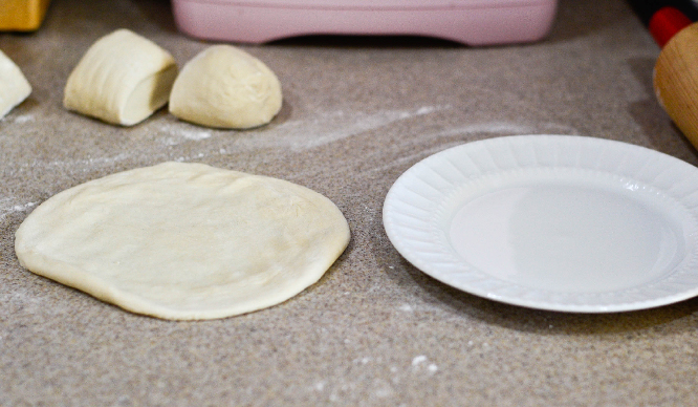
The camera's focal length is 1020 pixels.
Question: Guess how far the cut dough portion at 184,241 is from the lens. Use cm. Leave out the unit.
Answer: 53.3

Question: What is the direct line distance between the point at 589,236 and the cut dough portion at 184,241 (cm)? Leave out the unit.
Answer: 21.2

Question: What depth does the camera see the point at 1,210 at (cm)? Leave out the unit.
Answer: 57.4

